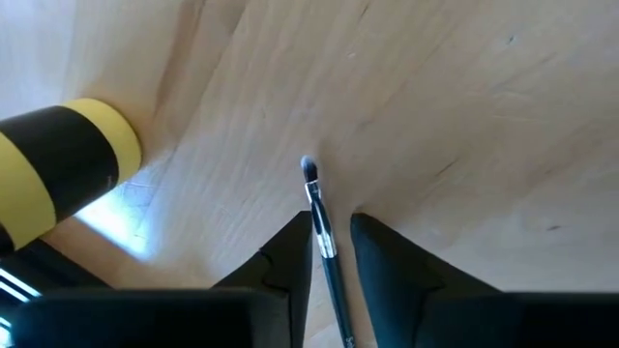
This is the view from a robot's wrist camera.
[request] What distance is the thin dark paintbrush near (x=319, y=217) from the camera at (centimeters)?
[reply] 11
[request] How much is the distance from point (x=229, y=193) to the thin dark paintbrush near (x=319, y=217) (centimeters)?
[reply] 3
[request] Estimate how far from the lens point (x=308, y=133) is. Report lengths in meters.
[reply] 0.10
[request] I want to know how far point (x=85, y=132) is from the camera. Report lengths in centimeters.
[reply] 10
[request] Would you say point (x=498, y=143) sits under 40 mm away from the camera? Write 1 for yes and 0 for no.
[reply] 0
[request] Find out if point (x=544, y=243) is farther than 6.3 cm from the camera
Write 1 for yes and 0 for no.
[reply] 1
